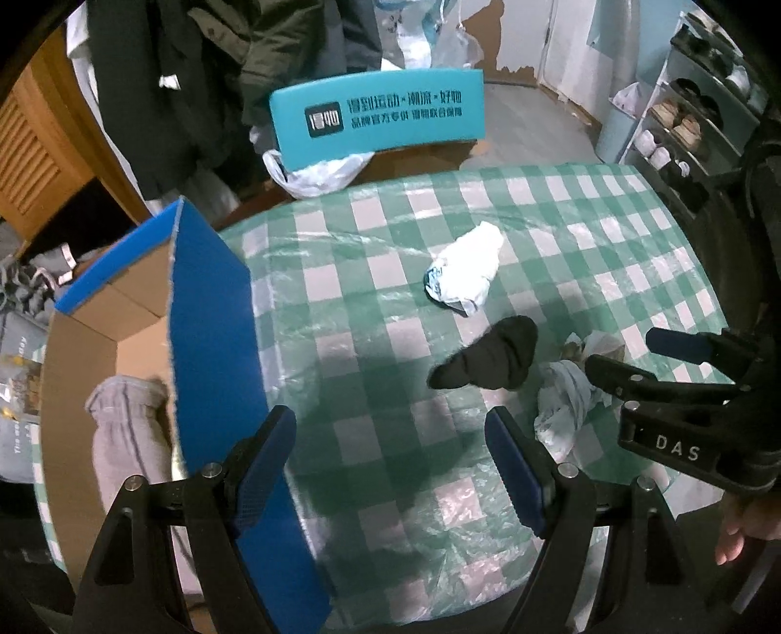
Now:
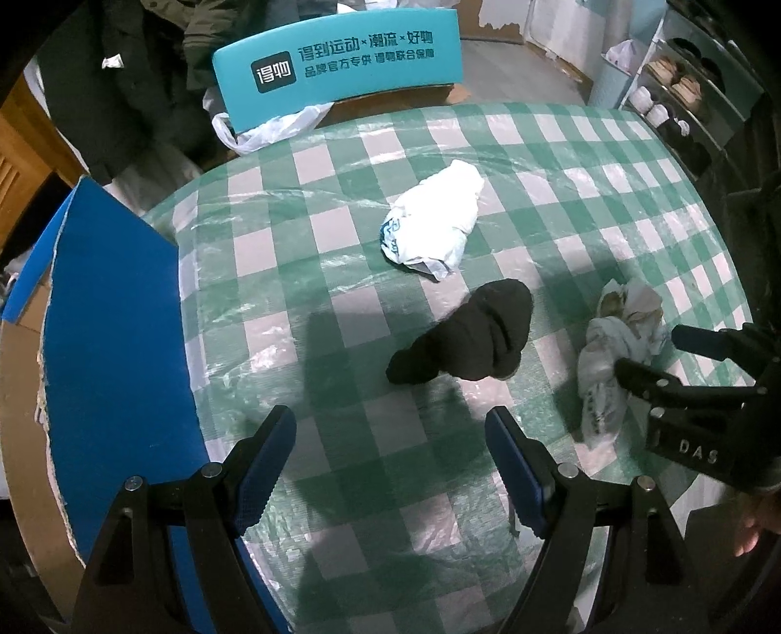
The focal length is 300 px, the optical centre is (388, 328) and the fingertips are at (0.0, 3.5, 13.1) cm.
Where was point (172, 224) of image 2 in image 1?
[242, 250]
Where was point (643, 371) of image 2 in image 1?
[617, 368]
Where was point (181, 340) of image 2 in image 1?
[255, 348]
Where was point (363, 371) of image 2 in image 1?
[409, 381]
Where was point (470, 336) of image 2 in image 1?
[491, 356]
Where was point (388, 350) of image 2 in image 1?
[428, 366]
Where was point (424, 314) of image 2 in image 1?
[456, 341]
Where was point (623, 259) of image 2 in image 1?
[613, 299]
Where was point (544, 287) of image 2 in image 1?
[546, 322]
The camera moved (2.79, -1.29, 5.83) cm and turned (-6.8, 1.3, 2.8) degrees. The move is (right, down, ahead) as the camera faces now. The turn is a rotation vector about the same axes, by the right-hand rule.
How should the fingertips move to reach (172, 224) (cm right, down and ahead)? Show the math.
Match in image 1: (242, 250)
Lens distortion: too large to triangulate
Estimated depth ≈ 19.9 cm
Right of the camera ≈ -18.9 cm
Down from the camera ≈ -9.1 cm
Offset = (right, down, depth) − fingertips = (-18.9, -9.1, 19.9) − (0.0, 3.5, 13.1) = (-18.9, -12.6, 6.8) cm
Between the fingers? no
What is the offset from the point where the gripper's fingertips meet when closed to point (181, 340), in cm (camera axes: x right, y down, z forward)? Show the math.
Match in image 1: (255, 348)
Lens distortion: too large to triangulate
Estimated depth ≈ 17.0 cm
Right of the camera ≈ -14.2 cm
Down from the camera ≈ 0.8 cm
Offset = (right, down, depth) − fingertips = (-14.2, 0.8, 17.0) − (0.0, 3.5, 13.1) = (-14.2, -2.7, 3.9) cm
Between the fingers? no
